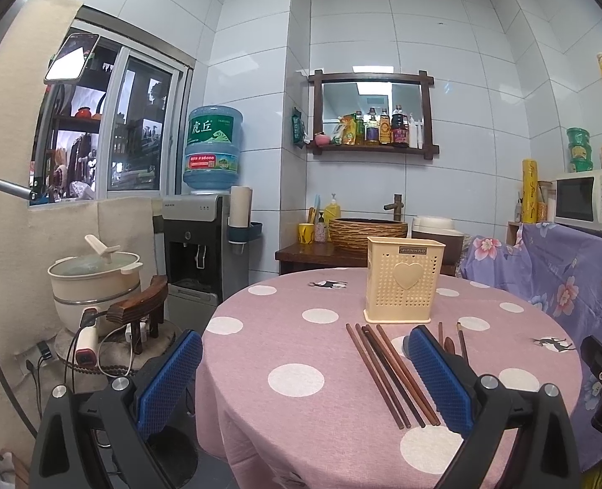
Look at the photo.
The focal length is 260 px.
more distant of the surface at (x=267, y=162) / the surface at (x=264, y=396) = surface at (x=267, y=162)
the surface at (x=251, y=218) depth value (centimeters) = 125.4
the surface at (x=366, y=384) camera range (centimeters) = 28.3
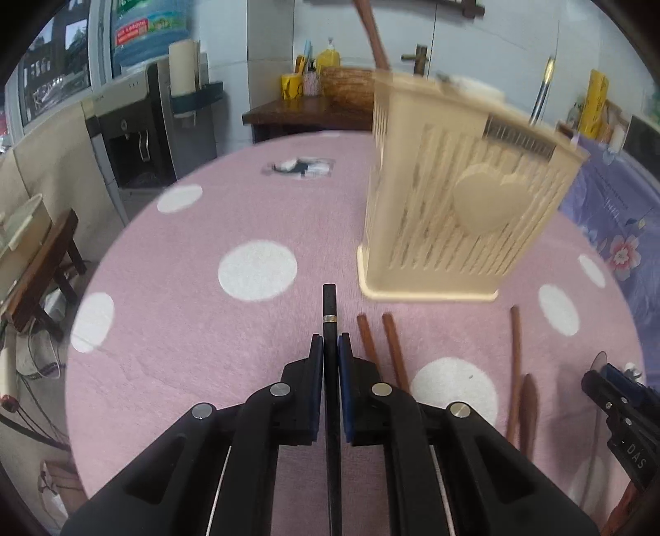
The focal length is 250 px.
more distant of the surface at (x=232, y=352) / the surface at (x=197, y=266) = surface at (x=197, y=266)
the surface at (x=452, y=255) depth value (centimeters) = 16.2
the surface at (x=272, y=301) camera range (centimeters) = 19.5
